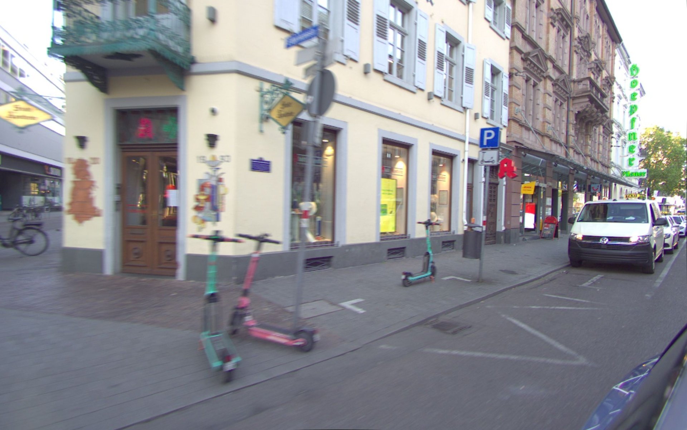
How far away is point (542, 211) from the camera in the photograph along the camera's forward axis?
17114 millimetres

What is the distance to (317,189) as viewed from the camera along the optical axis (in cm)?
822

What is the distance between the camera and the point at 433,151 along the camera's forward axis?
10859 mm

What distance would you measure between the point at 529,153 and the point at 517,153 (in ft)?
5.09

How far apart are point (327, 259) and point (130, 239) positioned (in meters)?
3.99

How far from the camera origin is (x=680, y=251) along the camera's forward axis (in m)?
13.5

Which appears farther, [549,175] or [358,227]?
[549,175]

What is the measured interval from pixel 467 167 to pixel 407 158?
3.08 m

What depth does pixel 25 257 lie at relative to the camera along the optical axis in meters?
8.49

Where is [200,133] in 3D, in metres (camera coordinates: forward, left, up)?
(6.36, 2.48, 1.33)

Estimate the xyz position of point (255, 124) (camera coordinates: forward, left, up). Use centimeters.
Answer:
(650, 152, 151)

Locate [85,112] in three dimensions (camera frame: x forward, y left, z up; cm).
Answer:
(684, 488, 182)

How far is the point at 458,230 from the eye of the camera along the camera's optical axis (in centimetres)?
1193

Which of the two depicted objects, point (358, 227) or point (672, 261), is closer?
point (358, 227)

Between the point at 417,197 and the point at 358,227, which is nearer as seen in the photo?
the point at 358,227

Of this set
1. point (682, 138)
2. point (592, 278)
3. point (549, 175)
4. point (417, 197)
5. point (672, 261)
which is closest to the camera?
point (592, 278)

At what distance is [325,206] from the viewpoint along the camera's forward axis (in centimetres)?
858

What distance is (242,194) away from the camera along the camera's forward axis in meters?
6.35

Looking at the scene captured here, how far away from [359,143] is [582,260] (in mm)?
7339

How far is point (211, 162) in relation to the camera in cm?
632

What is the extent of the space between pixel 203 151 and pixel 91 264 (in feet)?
10.3

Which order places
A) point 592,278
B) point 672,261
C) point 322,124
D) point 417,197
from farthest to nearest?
point 672,261
point 417,197
point 592,278
point 322,124

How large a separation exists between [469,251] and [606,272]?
4.11 meters
